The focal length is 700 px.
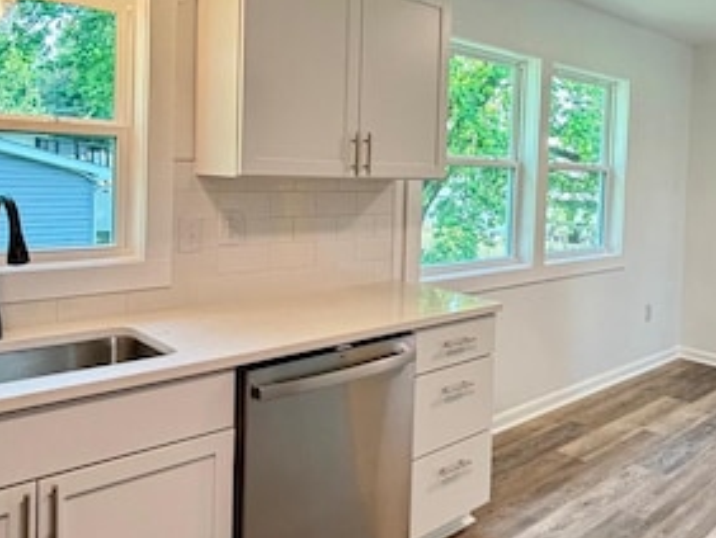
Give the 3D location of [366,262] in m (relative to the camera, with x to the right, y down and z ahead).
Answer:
(0.07, -0.04, 3.05)

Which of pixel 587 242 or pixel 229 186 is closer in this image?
pixel 229 186

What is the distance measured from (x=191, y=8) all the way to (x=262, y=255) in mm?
905

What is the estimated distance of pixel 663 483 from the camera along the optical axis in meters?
3.09

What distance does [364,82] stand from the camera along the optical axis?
101 inches

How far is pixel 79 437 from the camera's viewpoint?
1.78 metres

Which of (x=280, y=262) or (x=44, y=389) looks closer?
(x=44, y=389)

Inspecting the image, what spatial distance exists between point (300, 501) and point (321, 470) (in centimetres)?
10

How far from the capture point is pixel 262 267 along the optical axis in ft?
9.02

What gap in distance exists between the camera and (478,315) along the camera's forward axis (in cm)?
259

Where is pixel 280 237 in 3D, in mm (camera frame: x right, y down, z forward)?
(-265, -135, 2782)

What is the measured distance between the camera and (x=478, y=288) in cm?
351

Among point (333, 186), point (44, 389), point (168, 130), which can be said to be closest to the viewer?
point (44, 389)

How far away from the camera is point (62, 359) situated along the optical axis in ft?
7.43

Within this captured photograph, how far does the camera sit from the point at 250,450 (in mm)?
2038

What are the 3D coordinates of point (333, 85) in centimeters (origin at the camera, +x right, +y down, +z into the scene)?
(-6, -66, 249)

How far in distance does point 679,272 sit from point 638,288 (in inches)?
24.0

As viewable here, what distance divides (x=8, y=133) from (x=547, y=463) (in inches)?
102

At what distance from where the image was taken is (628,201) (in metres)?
4.34

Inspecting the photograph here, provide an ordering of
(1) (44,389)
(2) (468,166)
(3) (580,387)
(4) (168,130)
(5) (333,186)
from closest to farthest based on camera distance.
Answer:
(1) (44,389)
(4) (168,130)
(5) (333,186)
(2) (468,166)
(3) (580,387)

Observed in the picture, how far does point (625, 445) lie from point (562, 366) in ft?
2.27

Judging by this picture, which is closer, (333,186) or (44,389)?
(44,389)

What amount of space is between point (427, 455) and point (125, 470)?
1.06m
